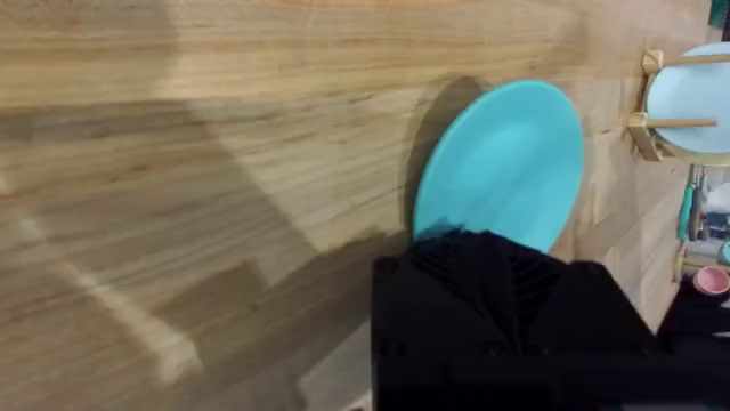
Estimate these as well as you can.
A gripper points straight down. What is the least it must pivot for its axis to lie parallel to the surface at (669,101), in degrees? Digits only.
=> 15
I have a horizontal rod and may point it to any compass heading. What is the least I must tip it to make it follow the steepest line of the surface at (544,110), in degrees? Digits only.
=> 35
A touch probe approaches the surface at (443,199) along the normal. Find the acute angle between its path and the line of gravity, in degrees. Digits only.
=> 8
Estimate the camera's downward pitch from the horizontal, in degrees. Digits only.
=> 43
